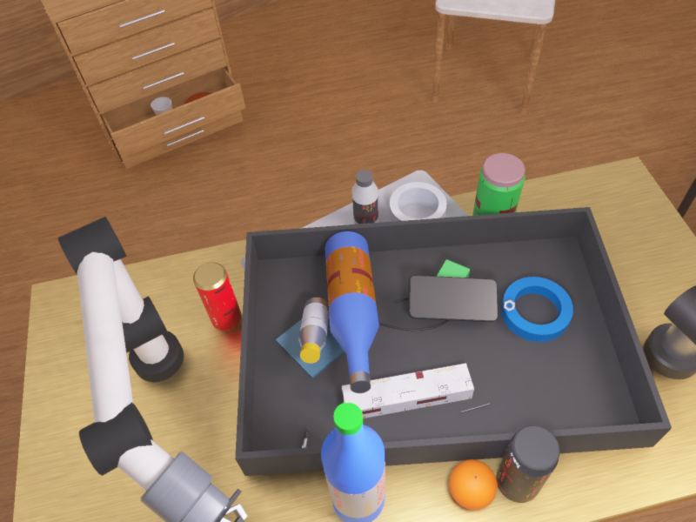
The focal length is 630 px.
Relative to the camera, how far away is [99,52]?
2240mm

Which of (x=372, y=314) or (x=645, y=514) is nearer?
(x=372, y=314)

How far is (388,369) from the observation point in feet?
3.330

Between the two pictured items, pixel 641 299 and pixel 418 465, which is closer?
pixel 418 465

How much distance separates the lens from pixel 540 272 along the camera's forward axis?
3.641ft

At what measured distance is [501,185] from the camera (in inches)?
41.94

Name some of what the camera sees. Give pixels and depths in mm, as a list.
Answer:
- box (412,391): 952 mm
- bottle (364,198): 1118 mm
- jar (499,184): 1065 mm

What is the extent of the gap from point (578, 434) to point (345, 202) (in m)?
1.685

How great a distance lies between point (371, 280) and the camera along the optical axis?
1.028 meters

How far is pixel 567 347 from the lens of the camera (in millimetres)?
1022

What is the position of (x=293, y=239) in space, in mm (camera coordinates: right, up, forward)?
(-96, 38, 1113)

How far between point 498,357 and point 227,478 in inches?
18.14

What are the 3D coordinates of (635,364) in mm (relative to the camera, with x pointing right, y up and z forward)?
(429, -155, 943)

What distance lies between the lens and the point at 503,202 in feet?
3.587

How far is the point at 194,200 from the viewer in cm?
249.6

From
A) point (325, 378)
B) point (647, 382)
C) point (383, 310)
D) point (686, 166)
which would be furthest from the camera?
point (686, 166)

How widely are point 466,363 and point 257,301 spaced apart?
0.371 meters

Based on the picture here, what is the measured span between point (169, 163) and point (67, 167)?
430 mm
